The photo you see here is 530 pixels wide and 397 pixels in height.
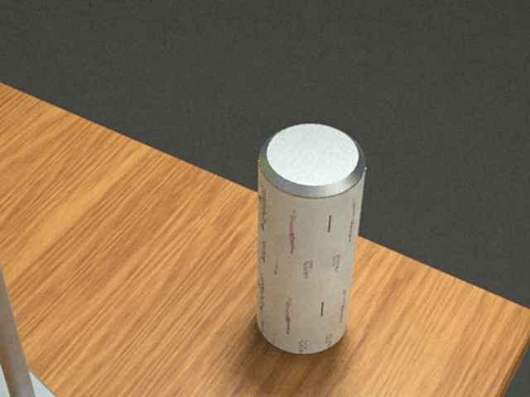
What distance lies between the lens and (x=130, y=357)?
562 mm

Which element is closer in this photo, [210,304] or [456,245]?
[210,304]

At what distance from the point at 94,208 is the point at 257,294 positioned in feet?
0.487

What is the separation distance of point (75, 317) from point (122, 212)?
0.088m

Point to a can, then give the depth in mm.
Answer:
(307, 236), 490 mm

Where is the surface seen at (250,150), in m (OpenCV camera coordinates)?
(-0.025, -0.083, 1.731)

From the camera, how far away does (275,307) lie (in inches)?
21.21

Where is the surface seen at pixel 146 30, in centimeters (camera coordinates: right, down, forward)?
(-23.7, -33.8, 198.2)

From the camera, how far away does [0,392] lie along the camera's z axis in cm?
53.0

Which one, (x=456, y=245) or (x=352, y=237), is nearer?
(x=352, y=237)

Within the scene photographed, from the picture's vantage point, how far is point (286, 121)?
5.863 ft

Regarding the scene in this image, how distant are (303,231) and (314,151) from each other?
40 millimetres

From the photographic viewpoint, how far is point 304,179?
474mm

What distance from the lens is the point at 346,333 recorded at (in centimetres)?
57.6

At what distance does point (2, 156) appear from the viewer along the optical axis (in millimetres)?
679

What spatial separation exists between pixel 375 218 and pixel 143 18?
2.312ft

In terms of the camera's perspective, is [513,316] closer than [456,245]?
Yes

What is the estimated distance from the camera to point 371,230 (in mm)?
1599
